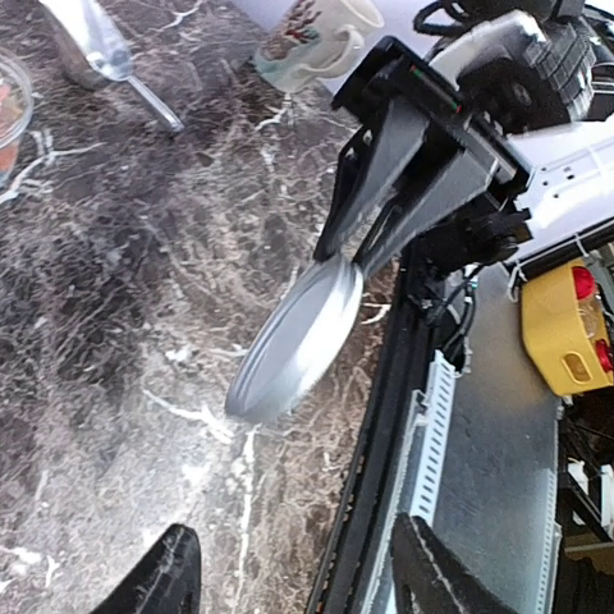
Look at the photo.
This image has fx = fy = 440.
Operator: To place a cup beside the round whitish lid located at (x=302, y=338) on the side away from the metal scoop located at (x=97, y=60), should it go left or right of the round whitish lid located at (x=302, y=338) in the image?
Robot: right
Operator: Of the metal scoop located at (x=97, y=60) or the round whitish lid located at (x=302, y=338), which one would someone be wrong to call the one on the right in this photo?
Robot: the metal scoop
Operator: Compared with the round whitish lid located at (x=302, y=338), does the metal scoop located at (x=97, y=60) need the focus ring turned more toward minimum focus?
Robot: no
